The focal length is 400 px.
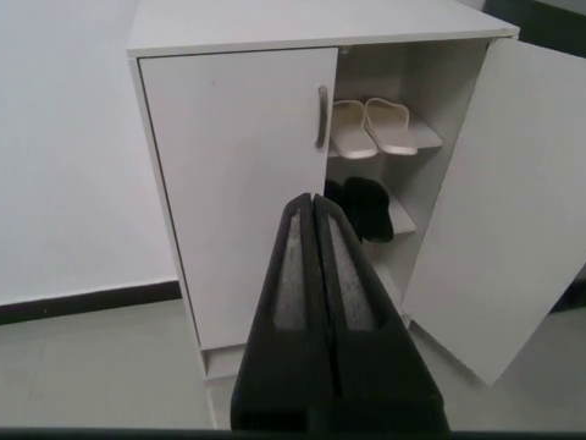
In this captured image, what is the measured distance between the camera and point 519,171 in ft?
1.813

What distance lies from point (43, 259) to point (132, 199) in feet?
0.816

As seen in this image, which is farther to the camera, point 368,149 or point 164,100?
point 368,149

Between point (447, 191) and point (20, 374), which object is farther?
point (20, 374)

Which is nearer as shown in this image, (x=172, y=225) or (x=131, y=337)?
(x=172, y=225)

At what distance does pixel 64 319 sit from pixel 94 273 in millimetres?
153

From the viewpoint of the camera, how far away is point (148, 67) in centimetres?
39.8

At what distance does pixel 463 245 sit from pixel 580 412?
1.722ft

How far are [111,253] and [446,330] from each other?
28.08 inches

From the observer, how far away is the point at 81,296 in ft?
2.993

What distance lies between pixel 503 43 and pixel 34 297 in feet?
3.315

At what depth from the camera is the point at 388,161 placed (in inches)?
33.37

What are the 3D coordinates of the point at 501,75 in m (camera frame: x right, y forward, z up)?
(0.262, 0.513, 0.182)

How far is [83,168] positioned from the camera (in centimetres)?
71.8

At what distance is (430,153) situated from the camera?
687 mm

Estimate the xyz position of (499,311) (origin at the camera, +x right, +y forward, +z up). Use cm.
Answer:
(34.1, 66.7, -15.0)

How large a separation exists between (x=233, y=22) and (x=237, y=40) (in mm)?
63

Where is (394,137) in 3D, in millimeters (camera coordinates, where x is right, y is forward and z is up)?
(154, 617, 125)

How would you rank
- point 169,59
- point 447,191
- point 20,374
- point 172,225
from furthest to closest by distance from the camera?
1. point 20,374
2. point 447,191
3. point 172,225
4. point 169,59

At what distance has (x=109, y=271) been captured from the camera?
0.896 metres

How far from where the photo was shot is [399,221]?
0.783 meters

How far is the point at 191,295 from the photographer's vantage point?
62.8 cm

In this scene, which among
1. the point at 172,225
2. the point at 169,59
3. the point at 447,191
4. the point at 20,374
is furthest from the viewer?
the point at 20,374
